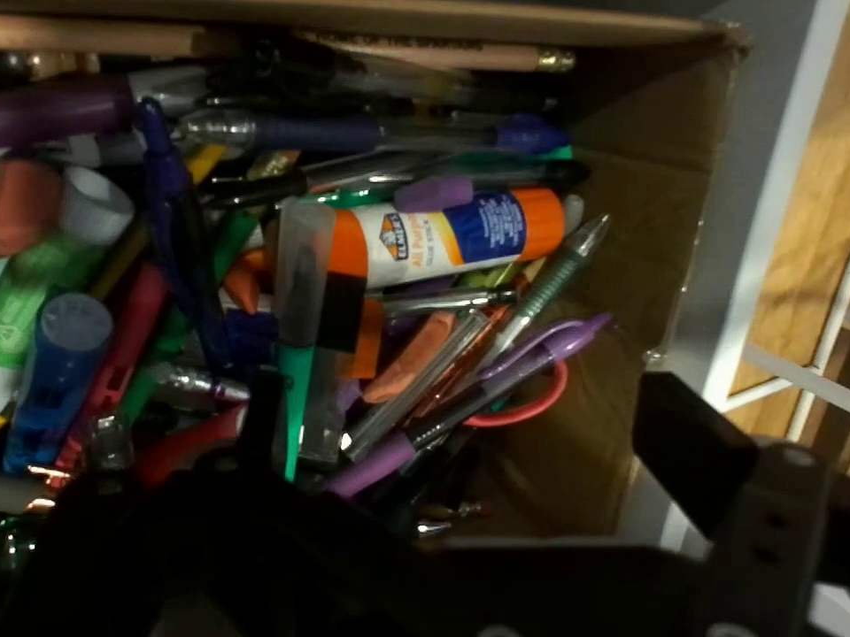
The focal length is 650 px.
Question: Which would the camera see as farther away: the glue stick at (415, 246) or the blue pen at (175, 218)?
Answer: the glue stick

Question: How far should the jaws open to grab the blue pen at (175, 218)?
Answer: 14 mm

